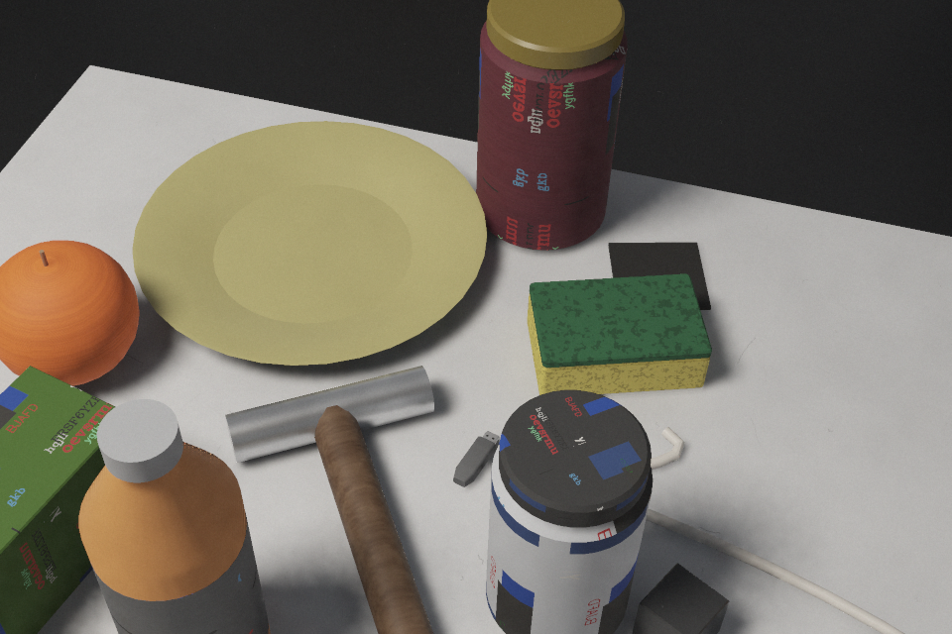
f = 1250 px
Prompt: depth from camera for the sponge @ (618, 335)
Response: about 694mm

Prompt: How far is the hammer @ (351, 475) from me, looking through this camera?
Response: about 636mm

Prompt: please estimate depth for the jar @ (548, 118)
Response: about 702mm

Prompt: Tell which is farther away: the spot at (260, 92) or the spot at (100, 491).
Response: the spot at (260, 92)

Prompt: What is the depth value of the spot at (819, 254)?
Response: about 789mm

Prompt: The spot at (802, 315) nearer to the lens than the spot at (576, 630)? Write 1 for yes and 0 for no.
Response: 0

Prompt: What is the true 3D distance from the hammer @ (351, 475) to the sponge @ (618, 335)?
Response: about 170mm

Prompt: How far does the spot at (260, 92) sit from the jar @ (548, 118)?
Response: about 1588mm

